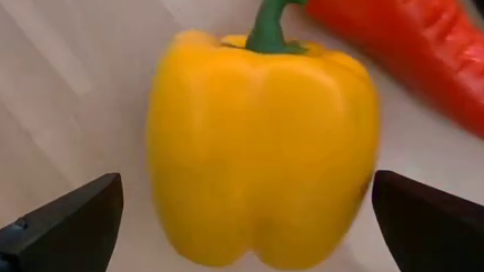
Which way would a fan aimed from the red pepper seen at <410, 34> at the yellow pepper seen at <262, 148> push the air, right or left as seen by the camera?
Left.
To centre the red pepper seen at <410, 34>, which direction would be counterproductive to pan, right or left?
Left.
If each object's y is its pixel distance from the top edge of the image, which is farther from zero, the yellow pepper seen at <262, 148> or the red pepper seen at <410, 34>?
The yellow pepper.
